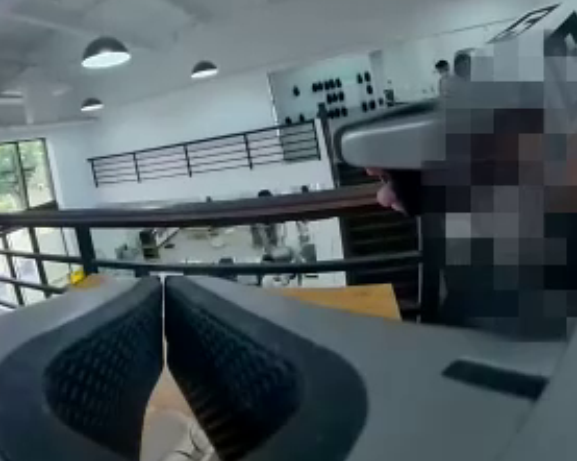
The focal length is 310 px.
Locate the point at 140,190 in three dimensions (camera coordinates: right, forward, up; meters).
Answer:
(-3.977, 8.057, 0.958)

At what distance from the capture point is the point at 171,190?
8.135m

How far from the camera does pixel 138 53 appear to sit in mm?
6391

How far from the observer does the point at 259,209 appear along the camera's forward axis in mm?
1053

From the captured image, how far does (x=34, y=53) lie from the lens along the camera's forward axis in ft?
13.878

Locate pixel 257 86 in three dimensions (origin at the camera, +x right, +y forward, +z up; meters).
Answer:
(-0.605, 7.449, 3.524)

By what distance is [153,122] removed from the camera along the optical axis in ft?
24.233

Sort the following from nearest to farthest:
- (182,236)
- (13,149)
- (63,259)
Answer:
1. (63,259)
2. (13,149)
3. (182,236)

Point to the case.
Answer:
[184, 453]

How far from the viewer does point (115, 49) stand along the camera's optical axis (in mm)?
2458

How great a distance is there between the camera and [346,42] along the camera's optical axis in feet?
22.269

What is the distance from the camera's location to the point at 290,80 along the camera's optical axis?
8338 millimetres

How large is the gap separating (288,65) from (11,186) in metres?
7.550

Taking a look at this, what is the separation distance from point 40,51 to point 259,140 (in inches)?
226.65

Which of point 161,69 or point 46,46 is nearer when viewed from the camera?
point 46,46

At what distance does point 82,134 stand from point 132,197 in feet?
7.711

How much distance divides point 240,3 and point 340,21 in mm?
2394
